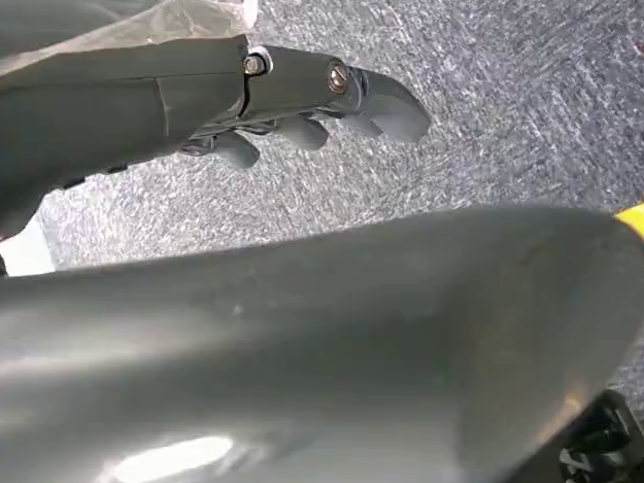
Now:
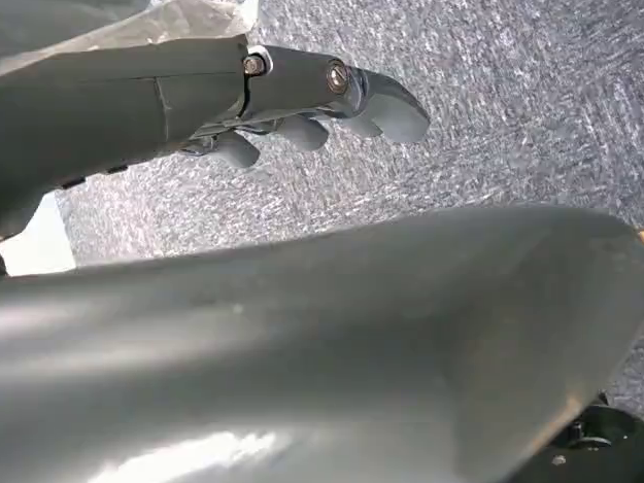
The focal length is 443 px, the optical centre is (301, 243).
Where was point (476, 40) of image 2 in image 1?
[424, 69]
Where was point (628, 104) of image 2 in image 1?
[565, 106]
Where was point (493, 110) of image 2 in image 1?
[448, 129]
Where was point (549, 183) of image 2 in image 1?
[510, 188]
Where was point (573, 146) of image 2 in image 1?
[525, 151]
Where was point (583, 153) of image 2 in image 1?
[535, 156]
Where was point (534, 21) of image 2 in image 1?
[471, 46]
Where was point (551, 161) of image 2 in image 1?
[508, 167]
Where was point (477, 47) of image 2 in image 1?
[426, 75]
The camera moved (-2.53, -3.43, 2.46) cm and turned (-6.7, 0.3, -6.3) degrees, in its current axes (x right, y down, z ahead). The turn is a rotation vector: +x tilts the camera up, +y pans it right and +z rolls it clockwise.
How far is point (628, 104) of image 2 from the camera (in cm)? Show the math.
In image 1: (565, 106)
Lens distortion: small
Without the rotation = (565, 106) rotated by (6.7, -0.3, 6.3) degrees = (589, 79)
Disparity in x = 589 − 628 = -39 px
Pixels from centre = 589 − 301 = 288 px
Depth = (focal length × move right − pixels from centre × move ahead) / disparity = (443 × (-2.53) − 288 × 2.46) / (-39) = (-1120.79 − 708.48) / (-39) = -1829.27 / (-39) = 46.9 cm
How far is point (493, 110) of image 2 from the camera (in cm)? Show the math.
In image 1: (448, 129)
Lens distortion: small
Without the rotation = (448, 129) rotated by (6.7, -0.3, 6.3) degrees = (466, 90)
Disparity in x = 466 − 493 = -27 px
Pixels from centre = 466 − 301 = 165 px
Depth = (focal length × move right − pixels from centre × move ahead) / disparity = (443 × (-2.53) − 165 × 2.46) / (-27) = (-1120.79 − 405.9) / (-27) = -1526.69 / (-27) = 56.5 cm
